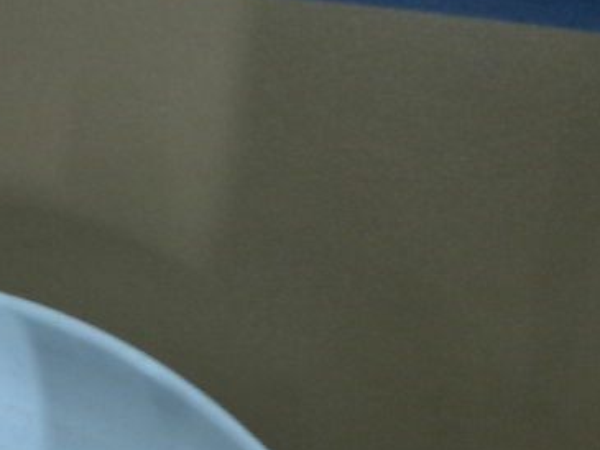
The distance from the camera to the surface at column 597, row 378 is 16.3 cm.
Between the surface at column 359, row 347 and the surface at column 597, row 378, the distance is 5.1 cm.
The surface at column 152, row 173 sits 16.8 cm from the camera.
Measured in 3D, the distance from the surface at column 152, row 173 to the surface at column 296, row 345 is 5.0 cm.
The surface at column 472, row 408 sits 16.6 cm from the camera.
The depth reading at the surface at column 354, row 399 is 16.7 cm.
